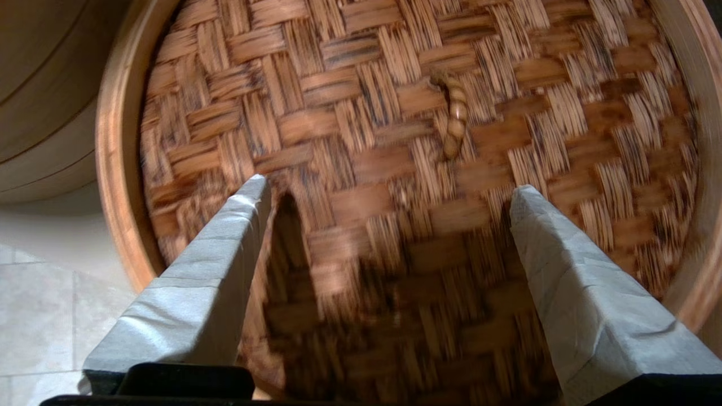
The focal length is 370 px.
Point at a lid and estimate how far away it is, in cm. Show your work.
Position in the image: (349, 101)
Edges: (147, 203), (698, 203)
Size in the image = 698 − 147 = 551 px
Physical size ≈ 23.5 cm
Depth = focal length × physical size / size in the image = 370 × 23.5 / 551 = 15.8 cm
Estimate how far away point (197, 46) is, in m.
0.16
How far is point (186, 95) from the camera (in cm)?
15.9
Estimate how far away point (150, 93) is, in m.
0.16
